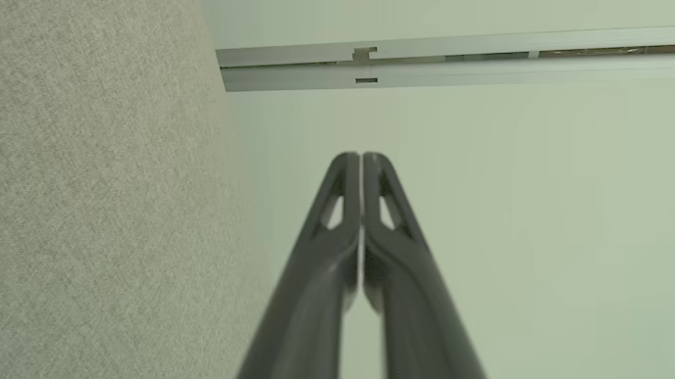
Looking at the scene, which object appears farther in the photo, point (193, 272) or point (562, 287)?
point (562, 287)

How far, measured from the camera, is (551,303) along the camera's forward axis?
1.03 meters

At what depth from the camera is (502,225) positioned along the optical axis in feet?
3.00

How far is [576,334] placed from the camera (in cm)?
109.1

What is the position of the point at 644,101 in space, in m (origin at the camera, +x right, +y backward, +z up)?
(0.490, -0.736, 0.140)

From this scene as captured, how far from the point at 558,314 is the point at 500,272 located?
19.3 centimetres

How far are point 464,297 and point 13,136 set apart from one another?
96.8 centimetres

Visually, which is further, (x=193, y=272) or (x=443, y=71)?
(x=443, y=71)

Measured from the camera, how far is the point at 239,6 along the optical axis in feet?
2.27

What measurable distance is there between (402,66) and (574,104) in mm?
285

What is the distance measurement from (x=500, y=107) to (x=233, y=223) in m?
0.51

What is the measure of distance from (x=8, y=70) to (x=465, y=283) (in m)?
0.95

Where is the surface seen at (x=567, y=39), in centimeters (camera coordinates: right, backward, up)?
(34.1, -68.0, 22.2)

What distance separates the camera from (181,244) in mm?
333

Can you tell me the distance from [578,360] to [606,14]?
2.757 feet

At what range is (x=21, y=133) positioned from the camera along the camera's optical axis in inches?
7.51

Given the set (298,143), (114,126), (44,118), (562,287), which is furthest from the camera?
(562,287)

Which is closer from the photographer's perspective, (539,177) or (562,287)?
(539,177)

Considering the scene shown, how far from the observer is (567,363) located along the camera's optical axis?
1159 millimetres

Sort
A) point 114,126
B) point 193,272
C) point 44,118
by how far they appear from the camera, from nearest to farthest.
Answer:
1. point 44,118
2. point 114,126
3. point 193,272

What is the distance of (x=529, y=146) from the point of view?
80.4cm

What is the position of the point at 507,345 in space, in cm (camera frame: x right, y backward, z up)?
(39.4, -113.0, -35.8)

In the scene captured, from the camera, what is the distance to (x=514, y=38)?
68.9 centimetres
